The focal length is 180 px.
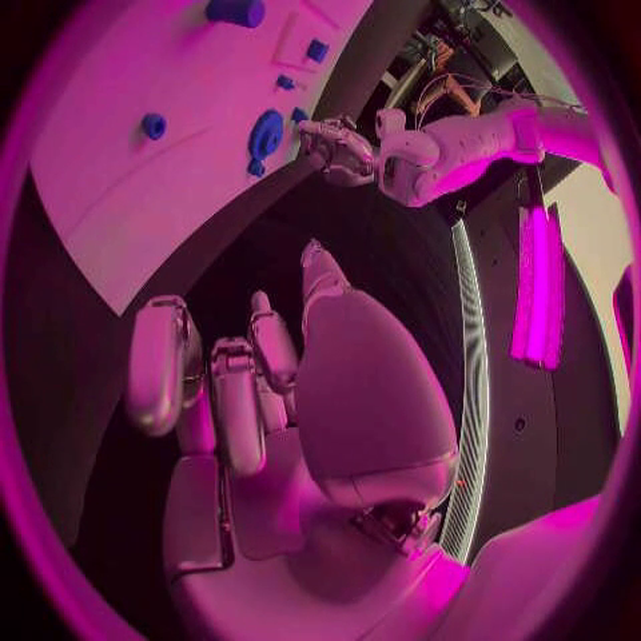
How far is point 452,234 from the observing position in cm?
195.0

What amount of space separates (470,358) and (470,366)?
6.0 cm

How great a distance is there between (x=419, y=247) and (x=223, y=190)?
1.504 metres

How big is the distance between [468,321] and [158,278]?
1933 millimetres

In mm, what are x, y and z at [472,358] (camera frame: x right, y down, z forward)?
(1266, 249, 1123)

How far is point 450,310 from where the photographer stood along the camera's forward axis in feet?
4.096

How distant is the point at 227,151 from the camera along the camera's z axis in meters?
0.159

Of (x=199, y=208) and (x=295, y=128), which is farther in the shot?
(x=295, y=128)

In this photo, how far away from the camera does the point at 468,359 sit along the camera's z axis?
3.748 feet

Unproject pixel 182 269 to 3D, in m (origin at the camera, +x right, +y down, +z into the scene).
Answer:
(-0.201, -0.061, 0.220)

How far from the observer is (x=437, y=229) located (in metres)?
1.672

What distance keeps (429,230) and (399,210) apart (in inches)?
18.70

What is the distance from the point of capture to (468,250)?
5.374ft

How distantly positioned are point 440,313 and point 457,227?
5.516ft

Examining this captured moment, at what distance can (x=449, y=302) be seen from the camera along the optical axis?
1.273 metres

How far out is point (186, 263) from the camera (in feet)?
0.735

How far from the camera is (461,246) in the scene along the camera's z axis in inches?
68.90

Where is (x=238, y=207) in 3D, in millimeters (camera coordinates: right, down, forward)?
(-140, -161, 279)

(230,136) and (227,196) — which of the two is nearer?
(230,136)

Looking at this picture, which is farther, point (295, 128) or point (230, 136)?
point (295, 128)

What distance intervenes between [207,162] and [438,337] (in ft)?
4.412
